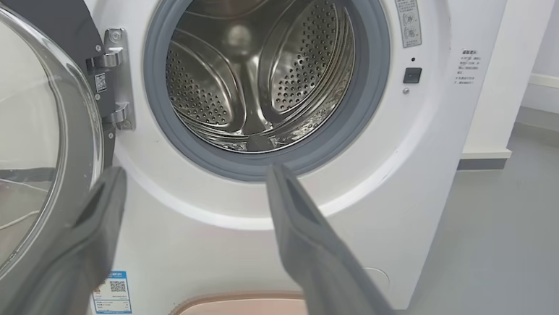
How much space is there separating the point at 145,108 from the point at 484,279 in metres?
0.84

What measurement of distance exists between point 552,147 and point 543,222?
65.3 centimetres

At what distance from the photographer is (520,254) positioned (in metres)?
0.98

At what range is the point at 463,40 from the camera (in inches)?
20.08

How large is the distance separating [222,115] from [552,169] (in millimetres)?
1239

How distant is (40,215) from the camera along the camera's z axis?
34.2 cm

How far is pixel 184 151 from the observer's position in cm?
52.8

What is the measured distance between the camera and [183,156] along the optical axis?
532 mm

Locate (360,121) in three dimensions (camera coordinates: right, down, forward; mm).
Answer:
(117, -54, 558)

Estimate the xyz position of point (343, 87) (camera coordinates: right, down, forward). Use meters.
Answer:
(0.097, -0.109, 0.576)

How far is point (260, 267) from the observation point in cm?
62.6

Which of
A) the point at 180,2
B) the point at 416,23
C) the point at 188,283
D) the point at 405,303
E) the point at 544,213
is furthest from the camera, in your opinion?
the point at 544,213

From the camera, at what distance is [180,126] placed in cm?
51.2

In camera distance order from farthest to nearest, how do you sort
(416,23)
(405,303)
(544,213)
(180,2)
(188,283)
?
(544,213) → (405,303) → (188,283) → (416,23) → (180,2)

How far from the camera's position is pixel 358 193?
59.9cm

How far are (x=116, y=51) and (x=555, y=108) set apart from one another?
2024 millimetres

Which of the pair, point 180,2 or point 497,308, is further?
point 497,308

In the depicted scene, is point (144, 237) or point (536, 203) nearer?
point (144, 237)

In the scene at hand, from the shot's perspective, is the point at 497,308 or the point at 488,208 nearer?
the point at 497,308

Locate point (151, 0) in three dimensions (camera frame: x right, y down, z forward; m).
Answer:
(-0.163, -0.203, 0.432)

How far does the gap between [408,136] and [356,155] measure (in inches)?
3.19

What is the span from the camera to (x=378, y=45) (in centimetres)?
51.0

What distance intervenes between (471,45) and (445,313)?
0.55 metres
